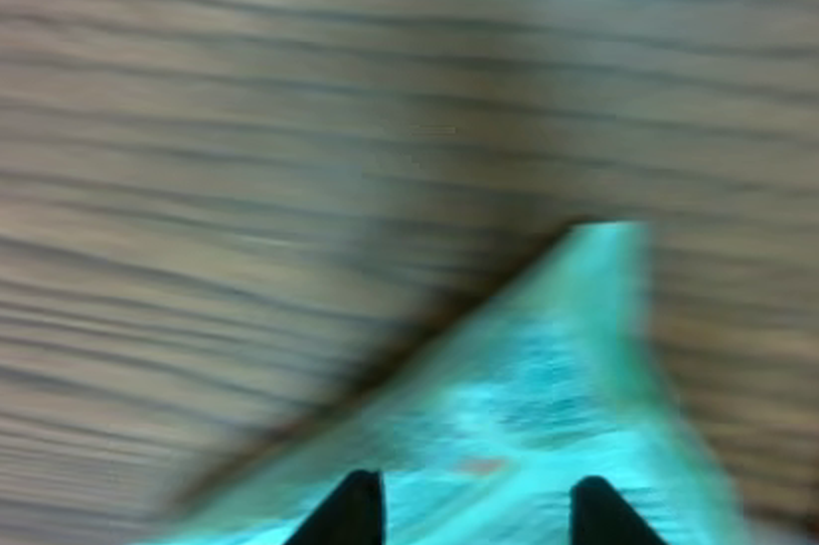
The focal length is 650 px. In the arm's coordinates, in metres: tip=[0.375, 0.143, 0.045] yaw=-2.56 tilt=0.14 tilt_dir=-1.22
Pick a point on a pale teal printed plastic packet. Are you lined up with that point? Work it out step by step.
Pale teal printed plastic packet: at (525, 408)
Spot straight below the gripper: (477, 379)
Gap right in the picture ~ 0.011 m
Gap up in the picture ~ -0.006 m
Picture right, in the arm's axes = (cos(yaw), sin(yaw)) = (cos(-2.56), sin(-2.56)) = (-0.836, -0.549)
Picture up, in the arm's axes = (-sin(yaw), cos(yaw)) = (0.549, -0.836)
Move = gap right * picture right + gap up * picture up = 0.011 * (-0.836, -0.549) + (-0.006) * (0.549, -0.836) = (-0.012, -0.001) m
Goal = tip + move = (0.375, 0.143) + (-0.012, -0.001) = (0.363, 0.142) m
Distance to move = sqrt((-0.012)**2 + (-0.001)**2) = 0.012 m
Lined up (within 0.02 m)? 0.012 < 0.02, so yes
